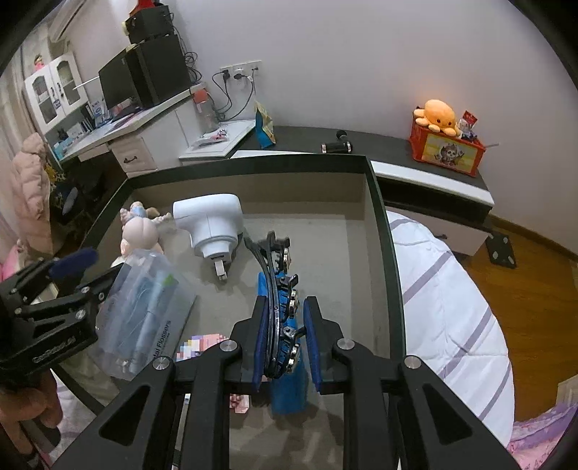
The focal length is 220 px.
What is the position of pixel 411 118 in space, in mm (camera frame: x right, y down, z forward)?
(606, -617, 805)

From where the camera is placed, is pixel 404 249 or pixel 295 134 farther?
pixel 295 134

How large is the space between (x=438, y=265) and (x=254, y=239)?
0.553 feet

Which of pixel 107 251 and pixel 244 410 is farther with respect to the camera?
pixel 107 251

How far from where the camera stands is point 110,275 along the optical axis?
0.391ft

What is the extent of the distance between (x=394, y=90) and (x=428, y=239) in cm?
96.1

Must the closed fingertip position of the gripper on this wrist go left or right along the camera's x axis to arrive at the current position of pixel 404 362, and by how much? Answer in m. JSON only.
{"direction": "right", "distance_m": 0.042}

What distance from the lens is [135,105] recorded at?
0.953 meters

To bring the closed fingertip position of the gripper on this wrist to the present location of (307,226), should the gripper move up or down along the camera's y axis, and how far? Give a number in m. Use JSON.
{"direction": "up", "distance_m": 0.056}

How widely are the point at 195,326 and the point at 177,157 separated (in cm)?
107.3

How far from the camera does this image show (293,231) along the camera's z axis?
0.203m

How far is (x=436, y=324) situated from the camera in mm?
132

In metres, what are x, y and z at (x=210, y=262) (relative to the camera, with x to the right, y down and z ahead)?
(-0.068, 0.013, 0.193)

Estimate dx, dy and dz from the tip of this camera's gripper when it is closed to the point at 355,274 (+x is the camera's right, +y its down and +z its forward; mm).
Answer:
(54, -15, 39)

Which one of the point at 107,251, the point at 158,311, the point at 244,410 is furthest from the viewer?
the point at 107,251

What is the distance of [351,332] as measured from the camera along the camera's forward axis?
0.461 ft

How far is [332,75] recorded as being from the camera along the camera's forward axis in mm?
780

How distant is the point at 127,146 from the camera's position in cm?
76.6

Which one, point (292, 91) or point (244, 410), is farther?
point (292, 91)

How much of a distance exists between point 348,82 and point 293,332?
1086mm

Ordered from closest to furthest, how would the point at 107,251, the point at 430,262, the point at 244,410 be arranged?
the point at 244,410 → the point at 430,262 → the point at 107,251

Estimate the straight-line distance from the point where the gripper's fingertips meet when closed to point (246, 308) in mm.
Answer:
47

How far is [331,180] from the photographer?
0.196 metres

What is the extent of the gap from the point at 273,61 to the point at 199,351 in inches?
45.99

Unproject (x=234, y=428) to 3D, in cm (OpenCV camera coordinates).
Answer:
(-3.3, 12.0, 10.9)

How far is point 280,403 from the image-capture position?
0.342ft

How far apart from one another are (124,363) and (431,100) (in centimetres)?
108.0
